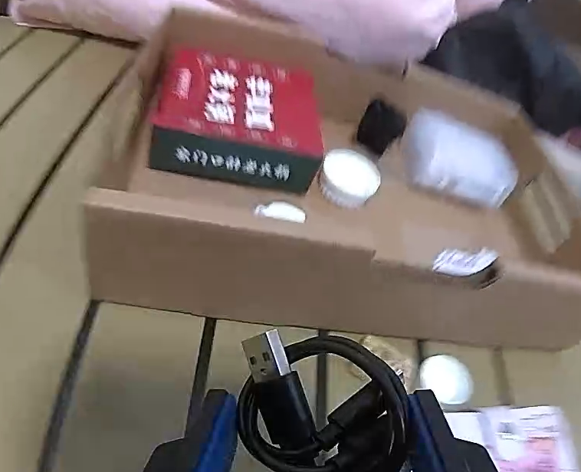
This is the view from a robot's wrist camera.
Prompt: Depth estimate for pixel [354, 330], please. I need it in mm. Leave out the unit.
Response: 240

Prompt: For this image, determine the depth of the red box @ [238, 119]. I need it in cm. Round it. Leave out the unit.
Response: 29

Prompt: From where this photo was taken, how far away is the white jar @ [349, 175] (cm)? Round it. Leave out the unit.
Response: 31

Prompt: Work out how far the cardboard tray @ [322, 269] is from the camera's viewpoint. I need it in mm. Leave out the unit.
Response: 198

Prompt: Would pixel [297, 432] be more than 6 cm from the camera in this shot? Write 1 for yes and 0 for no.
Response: 1

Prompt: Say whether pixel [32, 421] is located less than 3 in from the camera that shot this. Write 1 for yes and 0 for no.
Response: 0

